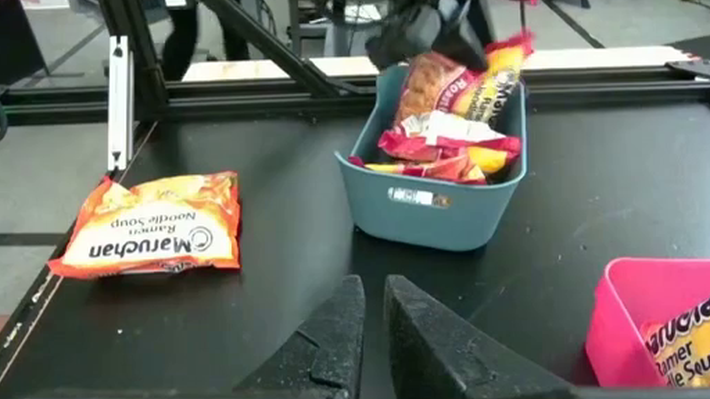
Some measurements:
Please estimate the real-world length of the packet at (158, 226), taking its longest visible dimension.
~5.0 inches
Tell me the distance between the camera and the packet at (158, 226).
~14.1 inches
